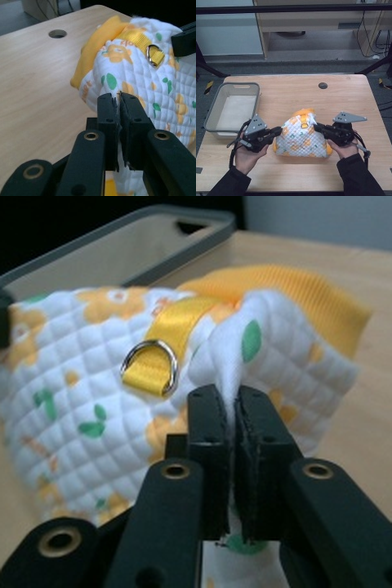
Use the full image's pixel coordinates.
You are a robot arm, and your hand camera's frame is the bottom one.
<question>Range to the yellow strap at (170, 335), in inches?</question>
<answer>4.6</answer>
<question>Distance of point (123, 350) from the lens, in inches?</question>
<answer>5.3</answer>
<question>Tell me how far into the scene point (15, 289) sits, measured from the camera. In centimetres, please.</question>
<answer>44.4</answer>
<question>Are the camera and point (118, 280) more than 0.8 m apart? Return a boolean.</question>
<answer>False</answer>
